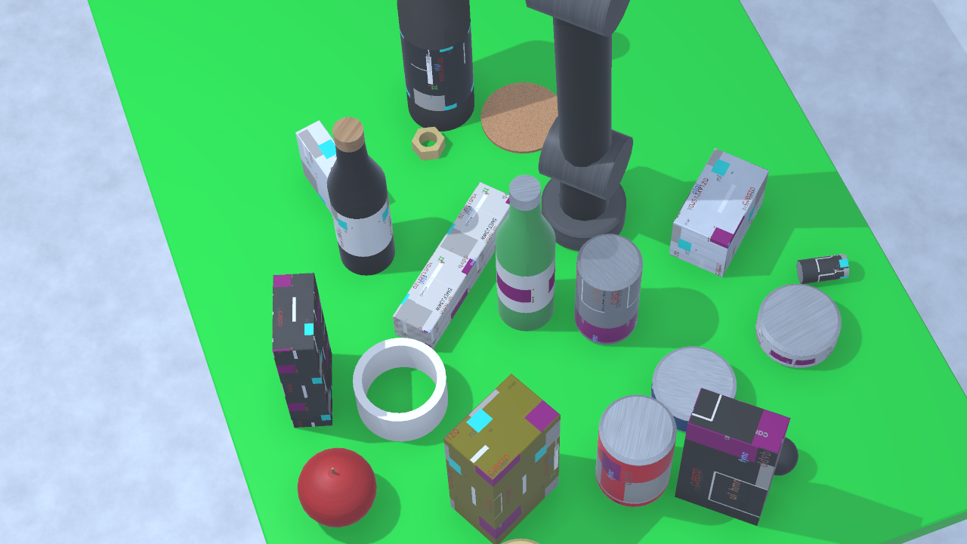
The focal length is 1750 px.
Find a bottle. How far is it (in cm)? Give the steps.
Position in the image: (525, 259)
Edge pixels: (495, 252), (554, 252)
Size in pixels = 554 - 495 = 59 px
Physical size ~ 5.8 cm
Depth = focal length * physical size / size in pixels = 1750 * 5.8 / 59 = 172.0 cm
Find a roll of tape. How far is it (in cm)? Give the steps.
Position in the image: (396, 358)
Edge pixels: (393, 339), (408, 440)
Size in pixels = sqrt((408 - 393)**2 + (440 - 339)**2) = 102 px
Physical size ~ 10.4 cm
Depth = focal length * physical size / size in pixels = 1750 * 10.4 / 102 = 178.4 cm
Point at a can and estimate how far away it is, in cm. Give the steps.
Position in the image: (688, 378)
Edge pixels: (661, 402), (725, 360)
Size in pixels = sqrt((725 - 661)**2 + (402 - 360)**2) = 77 px
Physical size ~ 8.1 cm
Depth = focal length * physical size / size in pixels = 1750 * 8.1 / 77 = 184.1 cm
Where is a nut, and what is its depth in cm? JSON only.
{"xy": [428, 150], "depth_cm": 193.5}
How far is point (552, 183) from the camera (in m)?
1.888
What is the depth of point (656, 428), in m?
1.657
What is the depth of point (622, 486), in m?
1.694
